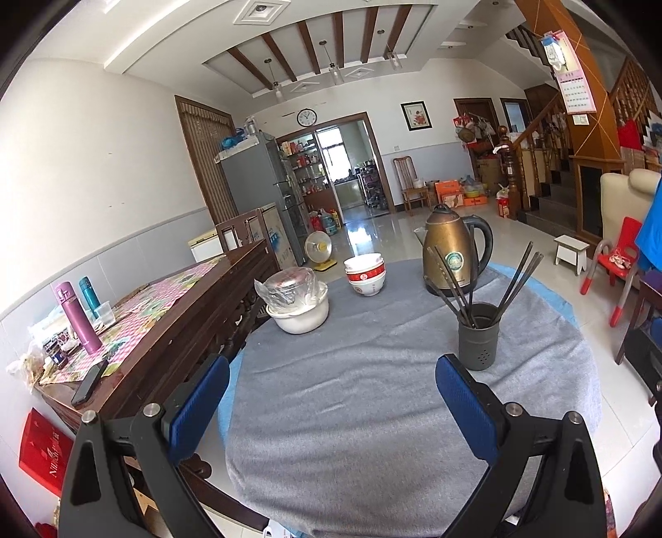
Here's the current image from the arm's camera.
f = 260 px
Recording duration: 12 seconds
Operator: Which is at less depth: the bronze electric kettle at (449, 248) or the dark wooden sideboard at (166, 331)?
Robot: Closer: the dark wooden sideboard
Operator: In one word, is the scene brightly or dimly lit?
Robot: Brightly
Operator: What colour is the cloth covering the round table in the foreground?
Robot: Grey
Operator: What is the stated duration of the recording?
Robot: 12 seconds
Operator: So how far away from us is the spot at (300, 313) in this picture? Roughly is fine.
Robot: The spot at (300, 313) sits about 640 mm away.
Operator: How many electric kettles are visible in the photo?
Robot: One kettle
